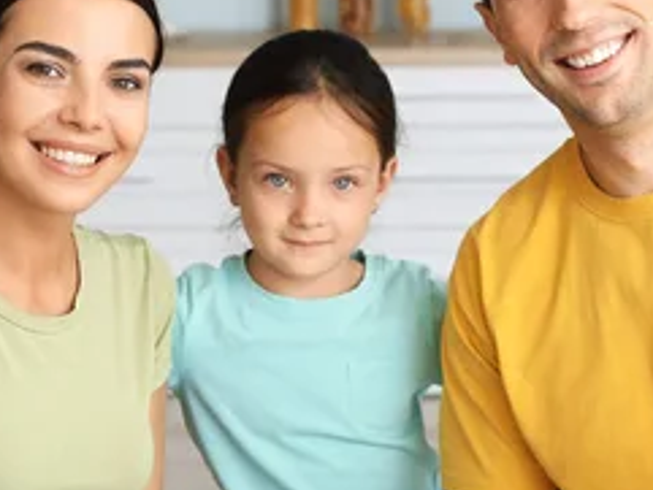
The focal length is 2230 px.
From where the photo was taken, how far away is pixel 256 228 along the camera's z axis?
223 centimetres

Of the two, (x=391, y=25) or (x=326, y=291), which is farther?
(x=391, y=25)

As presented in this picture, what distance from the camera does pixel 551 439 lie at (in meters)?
2.02

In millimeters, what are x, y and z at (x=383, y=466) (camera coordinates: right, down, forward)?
(56, 219, 2213)

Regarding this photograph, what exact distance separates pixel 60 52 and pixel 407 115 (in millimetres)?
2890

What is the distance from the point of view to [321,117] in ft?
7.23

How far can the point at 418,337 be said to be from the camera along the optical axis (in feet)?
7.35

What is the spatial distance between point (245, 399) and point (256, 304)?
0.32 feet

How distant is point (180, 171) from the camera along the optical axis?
486cm

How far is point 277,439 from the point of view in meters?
2.21

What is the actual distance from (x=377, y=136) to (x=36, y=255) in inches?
15.6

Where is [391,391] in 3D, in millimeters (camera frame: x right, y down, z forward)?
(64, 144, 2208)

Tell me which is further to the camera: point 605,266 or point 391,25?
point 391,25

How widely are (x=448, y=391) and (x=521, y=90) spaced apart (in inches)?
108

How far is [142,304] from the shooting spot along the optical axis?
2109mm

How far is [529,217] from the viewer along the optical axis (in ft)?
6.76

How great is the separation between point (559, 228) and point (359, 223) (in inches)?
10.2

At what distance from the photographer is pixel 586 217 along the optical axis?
2020 millimetres

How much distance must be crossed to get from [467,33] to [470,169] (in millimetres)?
530

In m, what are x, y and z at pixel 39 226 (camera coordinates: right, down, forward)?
(-0.26, -0.02, 2.02)
